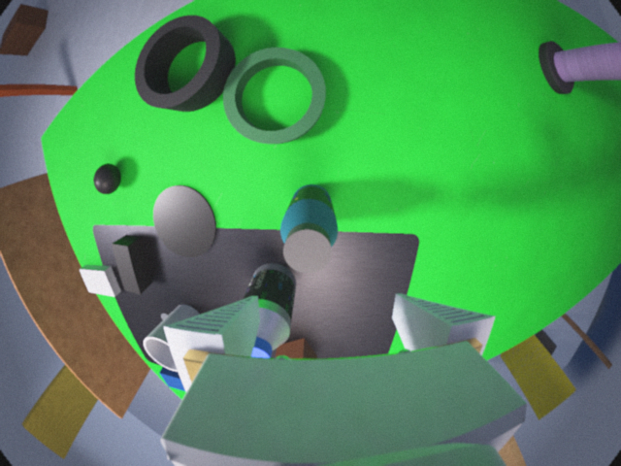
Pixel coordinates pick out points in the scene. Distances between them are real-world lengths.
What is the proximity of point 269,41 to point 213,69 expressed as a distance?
0.077 metres

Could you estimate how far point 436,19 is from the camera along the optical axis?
0.556 ft

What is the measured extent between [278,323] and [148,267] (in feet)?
0.783

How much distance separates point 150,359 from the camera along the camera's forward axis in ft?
1.286

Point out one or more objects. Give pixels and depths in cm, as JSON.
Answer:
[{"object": "coaster", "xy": [184, 220], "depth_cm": 26.6}, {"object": "bottle", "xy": [309, 236], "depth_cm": 14.1}, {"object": "ball", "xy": [107, 179], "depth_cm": 21.5}, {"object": "block", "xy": [132, 263], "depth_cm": 25.9}, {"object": "cup", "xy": [161, 349], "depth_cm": 27.3}]

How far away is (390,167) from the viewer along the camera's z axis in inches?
9.52

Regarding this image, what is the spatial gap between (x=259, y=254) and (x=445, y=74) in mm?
316

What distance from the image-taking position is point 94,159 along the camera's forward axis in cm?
23.8

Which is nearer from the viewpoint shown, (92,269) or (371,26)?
(371,26)

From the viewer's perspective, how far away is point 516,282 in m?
0.296

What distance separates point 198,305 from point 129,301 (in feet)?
0.530

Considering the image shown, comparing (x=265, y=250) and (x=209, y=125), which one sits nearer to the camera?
(x=209, y=125)

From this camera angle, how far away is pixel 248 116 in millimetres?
226

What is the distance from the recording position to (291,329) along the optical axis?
328 millimetres

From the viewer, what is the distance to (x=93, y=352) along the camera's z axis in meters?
0.428

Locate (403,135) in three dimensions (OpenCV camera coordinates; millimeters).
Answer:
(101, -106, 228)

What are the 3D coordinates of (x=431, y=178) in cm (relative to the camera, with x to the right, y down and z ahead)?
(14.0, -6.4, 24.4)

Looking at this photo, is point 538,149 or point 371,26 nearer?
point 371,26
